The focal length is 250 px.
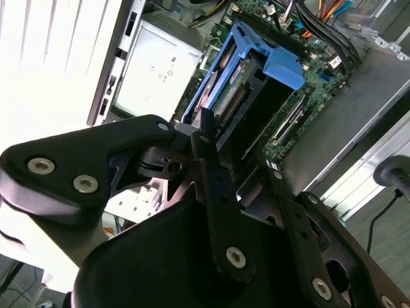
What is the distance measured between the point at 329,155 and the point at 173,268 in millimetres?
373

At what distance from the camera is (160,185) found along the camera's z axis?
607 millimetres

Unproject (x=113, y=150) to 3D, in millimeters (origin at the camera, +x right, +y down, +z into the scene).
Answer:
(-30, -1, 84)

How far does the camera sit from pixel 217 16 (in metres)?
0.408

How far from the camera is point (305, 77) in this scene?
446 millimetres

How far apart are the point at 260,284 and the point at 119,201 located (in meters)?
0.636

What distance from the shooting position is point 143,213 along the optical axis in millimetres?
673

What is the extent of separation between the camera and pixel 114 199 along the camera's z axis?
0.652m

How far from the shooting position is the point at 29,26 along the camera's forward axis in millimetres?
440

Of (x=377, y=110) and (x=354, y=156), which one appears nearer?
(x=377, y=110)

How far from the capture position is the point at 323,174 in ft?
1.232

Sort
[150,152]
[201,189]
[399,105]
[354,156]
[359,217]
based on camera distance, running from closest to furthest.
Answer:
[201,189]
[150,152]
[399,105]
[354,156]
[359,217]

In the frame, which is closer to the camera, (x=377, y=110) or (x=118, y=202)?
(x=377, y=110)

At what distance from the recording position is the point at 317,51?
0.423 metres

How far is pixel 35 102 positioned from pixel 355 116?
1.938ft

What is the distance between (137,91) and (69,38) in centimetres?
22.9

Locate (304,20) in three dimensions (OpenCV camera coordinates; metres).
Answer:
(0.139, -0.184, 0.351)
